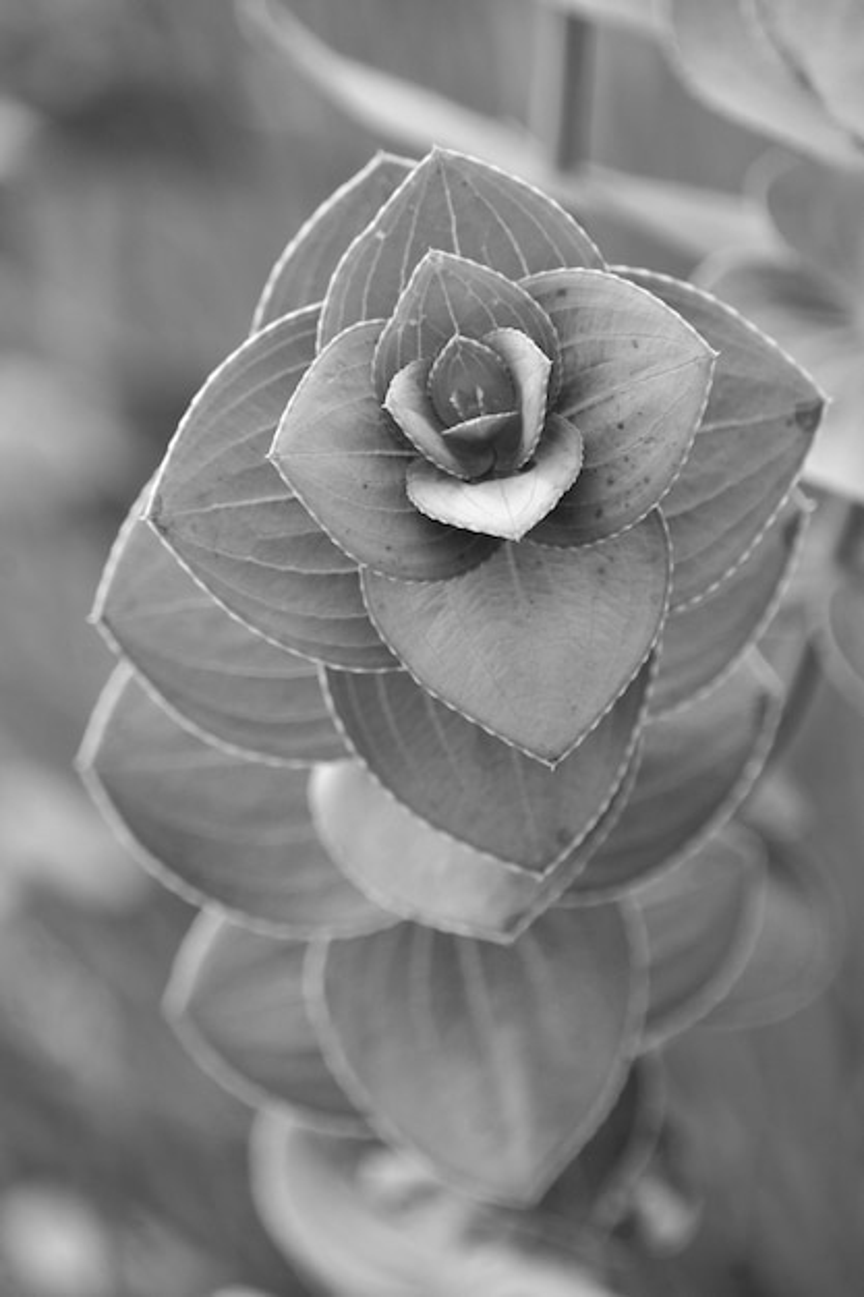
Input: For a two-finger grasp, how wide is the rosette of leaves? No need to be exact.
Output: 72mm
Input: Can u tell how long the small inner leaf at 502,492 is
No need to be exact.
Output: 17mm
